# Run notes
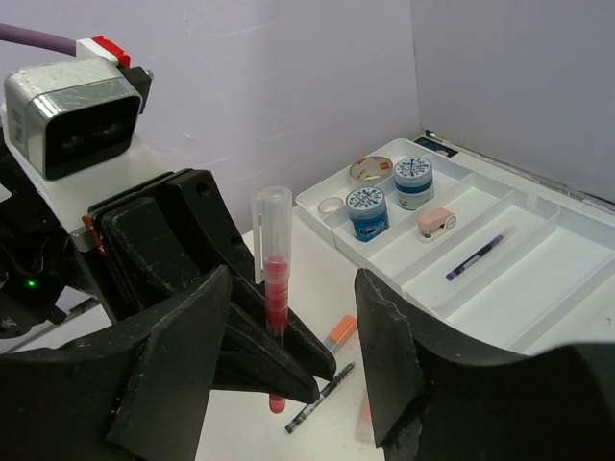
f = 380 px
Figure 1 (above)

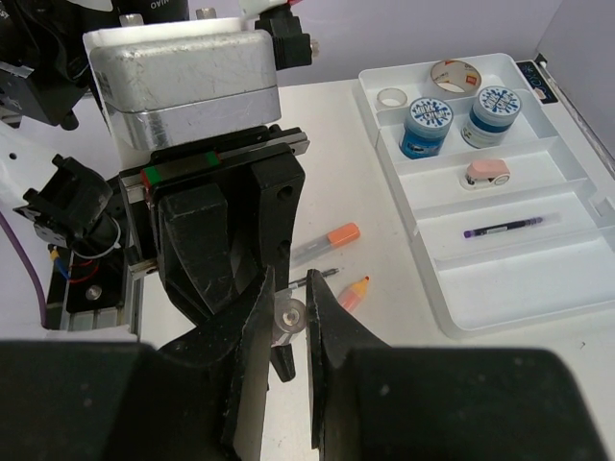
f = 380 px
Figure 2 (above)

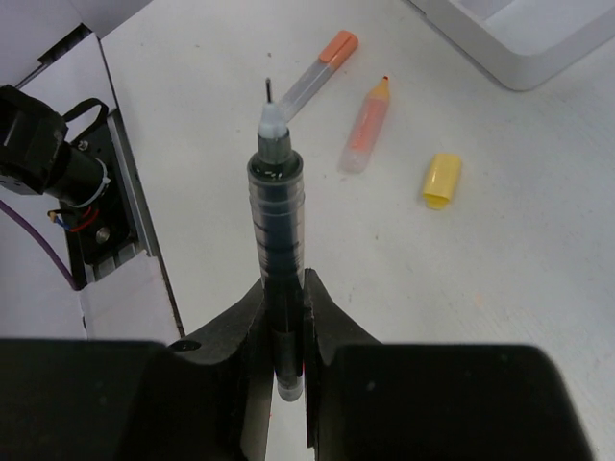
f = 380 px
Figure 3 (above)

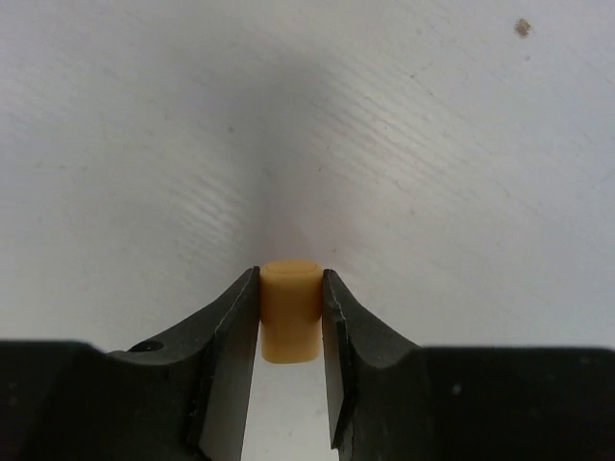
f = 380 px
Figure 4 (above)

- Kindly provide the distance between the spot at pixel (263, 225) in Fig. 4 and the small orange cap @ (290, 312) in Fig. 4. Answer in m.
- Estimated: 0.045m.
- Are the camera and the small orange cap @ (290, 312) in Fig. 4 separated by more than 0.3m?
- No
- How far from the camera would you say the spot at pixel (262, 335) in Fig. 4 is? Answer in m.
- The camera is 0.142m from the spot at pixel (262, 335) in Fig. 4.
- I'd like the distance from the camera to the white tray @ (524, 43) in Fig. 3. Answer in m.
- The white tray @ (524, 43) in Fig. 3 sits about 0.334m away.
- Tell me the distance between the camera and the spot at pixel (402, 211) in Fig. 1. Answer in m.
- It's 0.663m away.
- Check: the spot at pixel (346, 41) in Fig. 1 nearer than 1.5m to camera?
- Yes
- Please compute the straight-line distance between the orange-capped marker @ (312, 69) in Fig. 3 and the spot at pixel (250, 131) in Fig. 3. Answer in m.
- About 0.093m.
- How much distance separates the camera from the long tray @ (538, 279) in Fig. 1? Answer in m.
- Depth: 0.500m.
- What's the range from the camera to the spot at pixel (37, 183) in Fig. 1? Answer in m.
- I'd estimate 0.163m.
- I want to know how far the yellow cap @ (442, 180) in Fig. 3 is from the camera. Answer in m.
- About 0.306m.
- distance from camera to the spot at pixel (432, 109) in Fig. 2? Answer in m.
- 0.509m from the camera.
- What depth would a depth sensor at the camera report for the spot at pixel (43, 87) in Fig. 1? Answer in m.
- Roughly 0.133m from the viewpoint.
